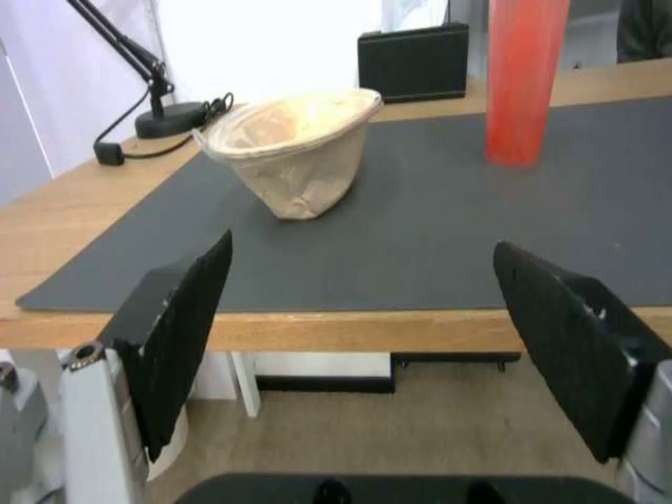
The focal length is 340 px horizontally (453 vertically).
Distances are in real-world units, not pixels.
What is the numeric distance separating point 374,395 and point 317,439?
0.727 feet

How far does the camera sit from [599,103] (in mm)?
491

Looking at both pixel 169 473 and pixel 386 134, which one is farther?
pixel 169 473

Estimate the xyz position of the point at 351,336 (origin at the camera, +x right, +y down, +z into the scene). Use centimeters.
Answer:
(1.1, 4.0, 22.6)

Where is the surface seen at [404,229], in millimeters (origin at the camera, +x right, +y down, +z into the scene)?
(59, -16, 290)

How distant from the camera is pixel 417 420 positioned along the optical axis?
3.510 ft

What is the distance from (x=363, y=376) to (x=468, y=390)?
13.72 inches

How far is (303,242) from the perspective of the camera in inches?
11.54

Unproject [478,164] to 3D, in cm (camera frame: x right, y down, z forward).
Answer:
(15.6, -7.4, 37.1)

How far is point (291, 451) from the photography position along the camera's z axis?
3.440ft

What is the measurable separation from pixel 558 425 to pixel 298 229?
1.059m

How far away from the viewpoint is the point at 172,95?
0.869m

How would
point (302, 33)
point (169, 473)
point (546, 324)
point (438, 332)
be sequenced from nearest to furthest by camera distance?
point (546, 324) → point (438, 332) → point (302, 33) → point (169, 473)

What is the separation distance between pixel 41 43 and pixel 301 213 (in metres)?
0.962

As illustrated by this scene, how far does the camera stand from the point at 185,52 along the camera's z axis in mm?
830

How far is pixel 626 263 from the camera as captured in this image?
223mm

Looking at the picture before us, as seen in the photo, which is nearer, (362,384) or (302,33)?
(302,33)

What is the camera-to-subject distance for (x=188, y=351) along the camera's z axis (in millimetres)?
94

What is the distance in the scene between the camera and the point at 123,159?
54.2 centimetres

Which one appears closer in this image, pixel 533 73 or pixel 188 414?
pixel 533 73

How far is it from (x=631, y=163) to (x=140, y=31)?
3.051ft

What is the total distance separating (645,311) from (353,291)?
0.559ft

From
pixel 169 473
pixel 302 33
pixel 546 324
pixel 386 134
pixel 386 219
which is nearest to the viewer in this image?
pixel 546 324
